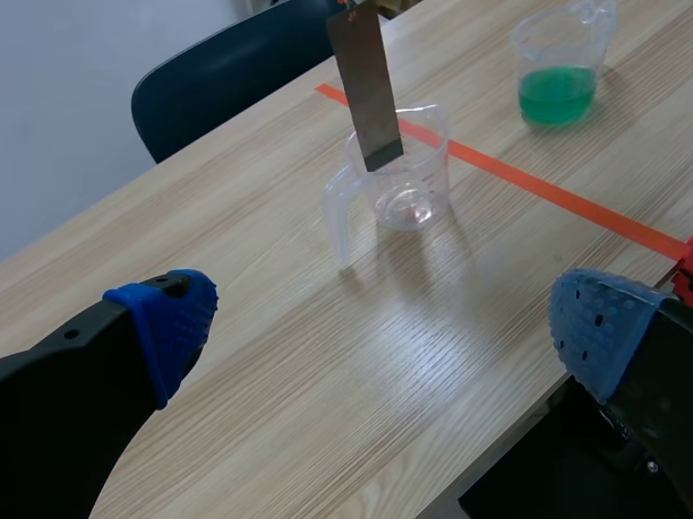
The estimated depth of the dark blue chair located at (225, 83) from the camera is 75.4 cm.
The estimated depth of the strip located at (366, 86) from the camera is 33.4 cm.
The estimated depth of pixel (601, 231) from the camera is 37.3 cm.
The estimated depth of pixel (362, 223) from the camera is 45.9 cm.
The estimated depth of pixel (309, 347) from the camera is 37.7 cm.
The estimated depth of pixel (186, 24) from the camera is 145.6 cm.
